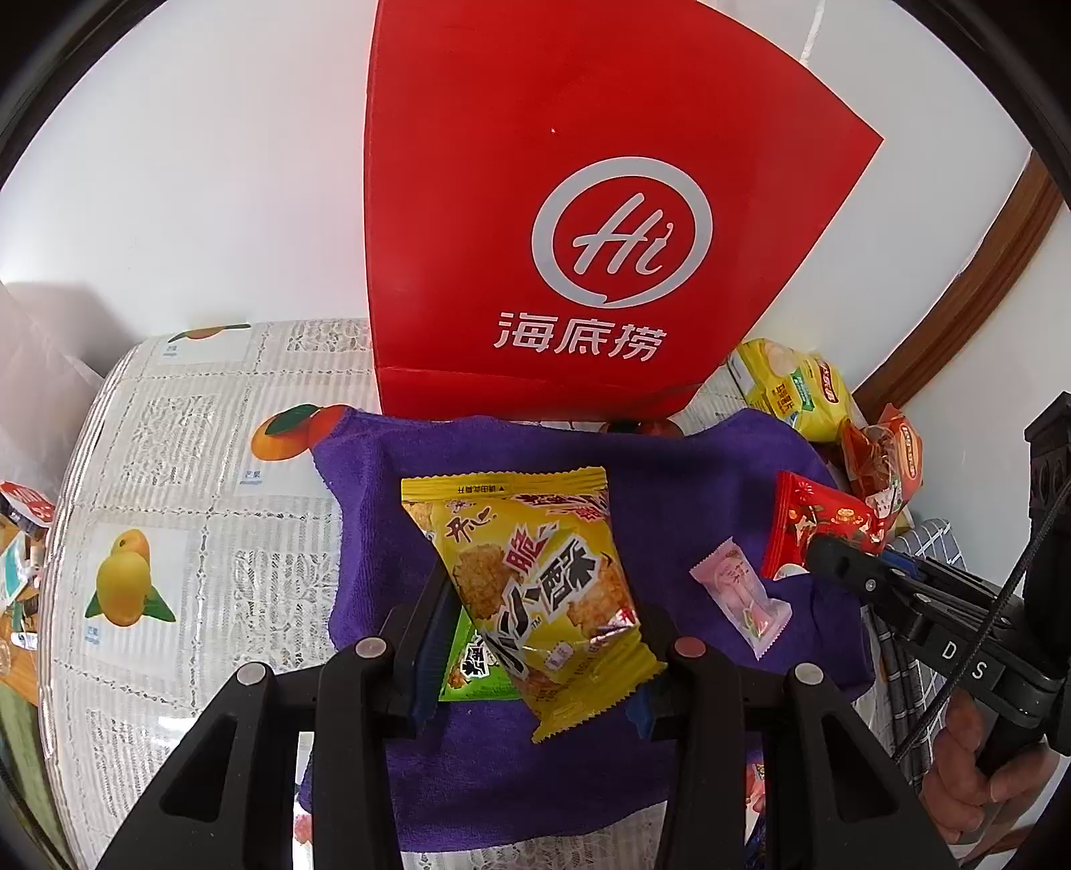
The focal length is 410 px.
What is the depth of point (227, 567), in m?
0.19
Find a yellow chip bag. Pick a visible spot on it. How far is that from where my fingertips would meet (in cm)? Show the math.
Where the fingertips would meet: at (527, 571), depth ~ 13.1 cm
Yellow chip bag: at (526, 548), depth ~ 9.3 cm
Ahead = object depth - fingertip depth = 9.3 - 13.1 = -3.8 cm
Right of the fingertips ~ 0.0 cm
Down from the fingertips ~ -1.5 cm
Total distance = sqrt(ahead**2 + right**2 + down**2) = sqrt((-3.8)**2 + 0.0**2 + (-1.5)**2) = 4.1 cm
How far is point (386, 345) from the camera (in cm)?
20.8
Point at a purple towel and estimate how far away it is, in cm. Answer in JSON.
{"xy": [474, 784], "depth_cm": 15.3}
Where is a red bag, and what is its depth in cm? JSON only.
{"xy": [596, 189], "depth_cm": 13.6}
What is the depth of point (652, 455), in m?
0.26
